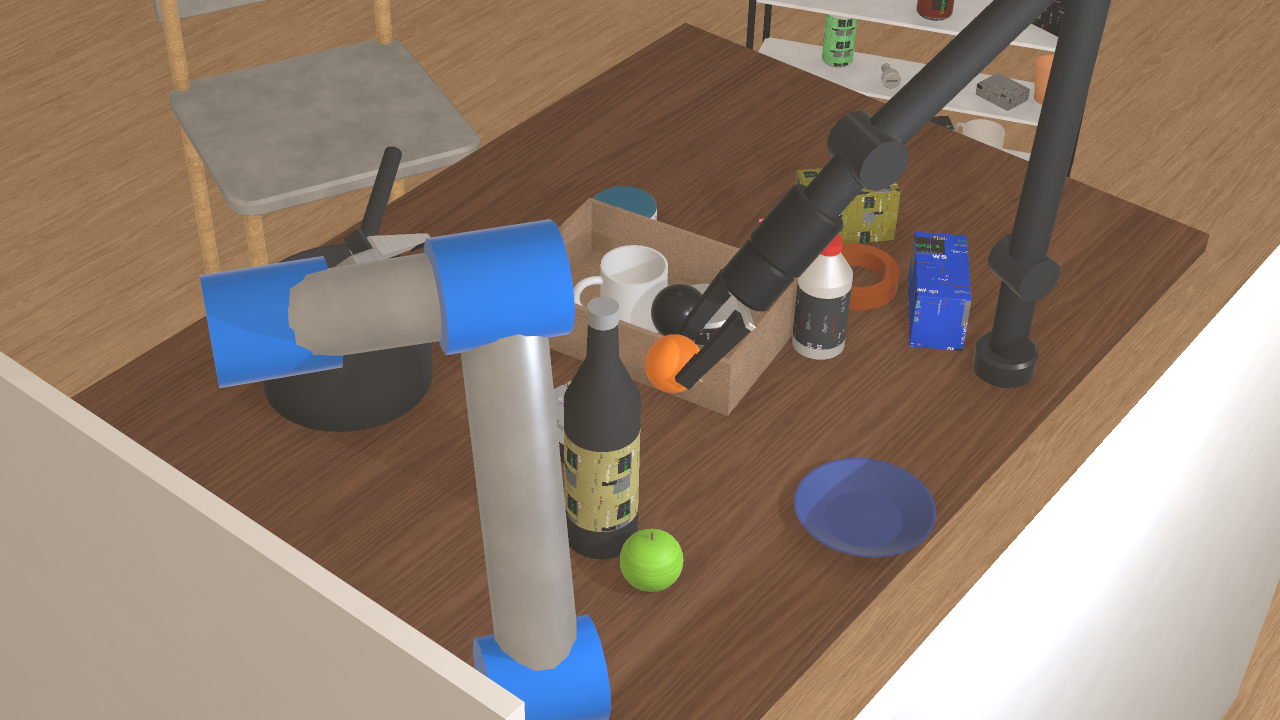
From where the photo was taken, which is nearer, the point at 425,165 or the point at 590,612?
the point at 590,612

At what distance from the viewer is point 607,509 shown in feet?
5.801

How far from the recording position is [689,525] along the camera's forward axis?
6.082ft

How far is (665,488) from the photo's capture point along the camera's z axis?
189.6 centimetres

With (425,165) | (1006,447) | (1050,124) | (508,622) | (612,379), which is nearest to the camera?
(508,622)

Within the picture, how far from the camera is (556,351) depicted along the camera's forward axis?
207.2cm

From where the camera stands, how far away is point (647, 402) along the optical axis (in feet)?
6.576

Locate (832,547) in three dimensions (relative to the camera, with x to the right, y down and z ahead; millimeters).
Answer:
(197, 192, 1801)

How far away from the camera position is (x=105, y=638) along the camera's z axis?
167.3cm

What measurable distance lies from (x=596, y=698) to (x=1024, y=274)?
0.723 m

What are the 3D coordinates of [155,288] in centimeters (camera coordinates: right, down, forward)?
(-93.7, -13.8, 340.0)

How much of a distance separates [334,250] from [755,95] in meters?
0.760

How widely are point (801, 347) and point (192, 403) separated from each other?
704 millimetres

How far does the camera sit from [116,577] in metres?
1.577

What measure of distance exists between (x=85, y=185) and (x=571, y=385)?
2.272m

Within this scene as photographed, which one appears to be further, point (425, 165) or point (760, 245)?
point (425, 165)

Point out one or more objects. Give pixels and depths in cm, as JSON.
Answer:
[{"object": "mug", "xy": [630, 282], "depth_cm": 212.9}, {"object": "ball", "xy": [673, 307], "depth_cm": 200.0}]

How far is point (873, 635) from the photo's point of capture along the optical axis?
275.4cm
